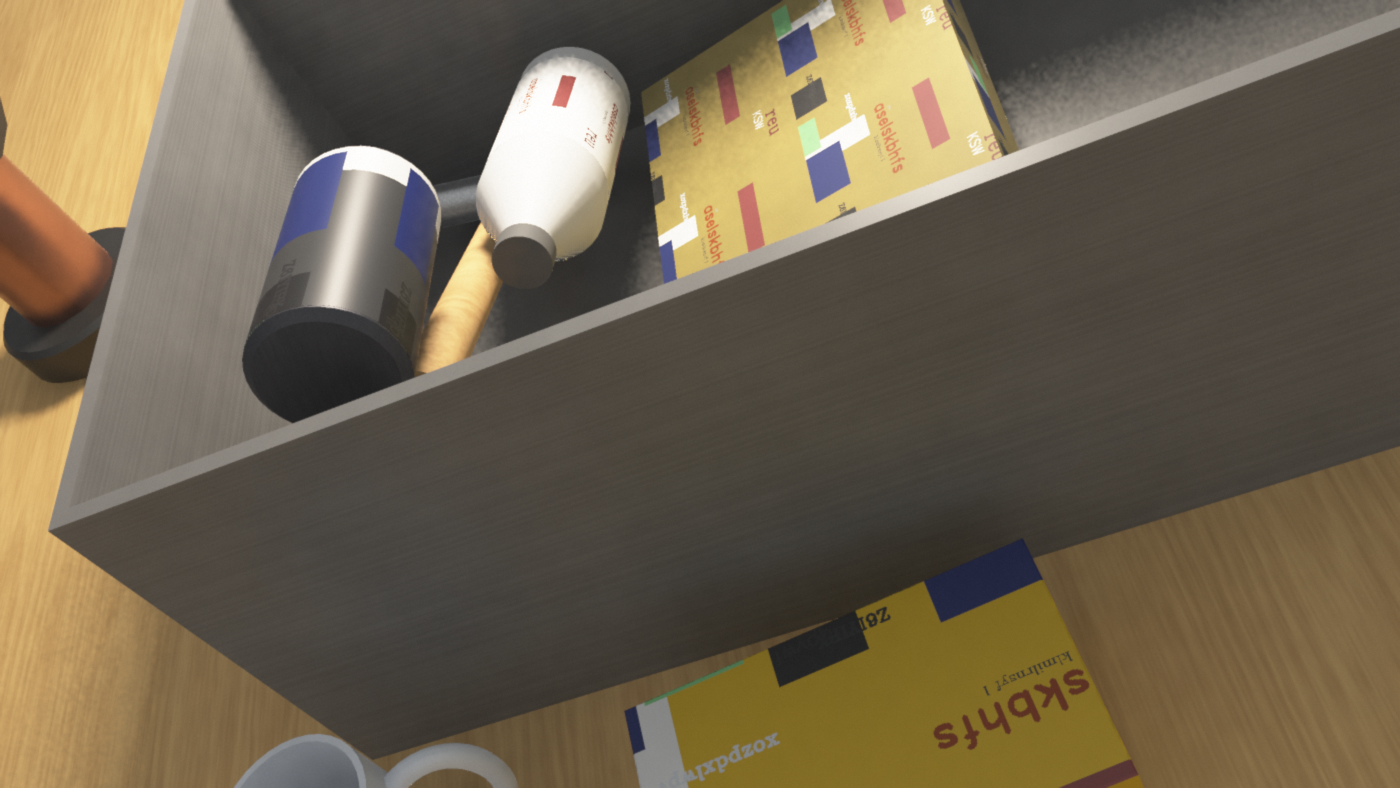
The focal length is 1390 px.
Of the can near (344,284) and the bottle near (553,164), the more remote from the camera is the bottle.
Of the surface at (688,162) and the surface at (1396,645), the shallower in depth is the surface at (1396,645).
Compared with the surface at (229,626), the surface at (1175,85) is farther from the lens by 151 millimeters.
The depth of the surface at (469,47) is 836 millimeters.
Looking at the surface at (874,189) and the surface at (1142,170), the one further back is the surface at (874,189).
